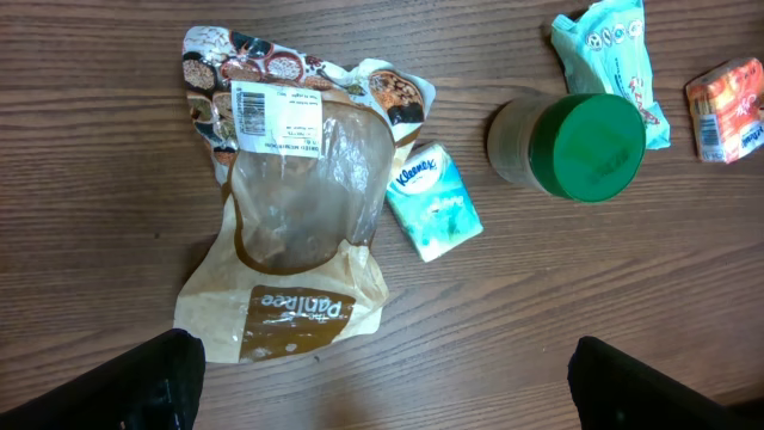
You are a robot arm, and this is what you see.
**Question:** quick one: x, y, z of the small Kleenex pack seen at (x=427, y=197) from the camera in centimetres? axes x forward, y right, z up.
**Answer:** (27.5, 3.1, 1.3)

**Question:** The camera defines the axes x forward, y right, z up. What's the position of the green-lidded jar relative to it in centimetres?
**Answer:** (22.7, 10.7, 4.3)

**Question:** How many centimetres is the teal snack packet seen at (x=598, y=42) from the camera along each axis? The axes are x forward, y right, z up; give signed x, y, z.
**Answer:** (27.8, 15.5, 12.6)

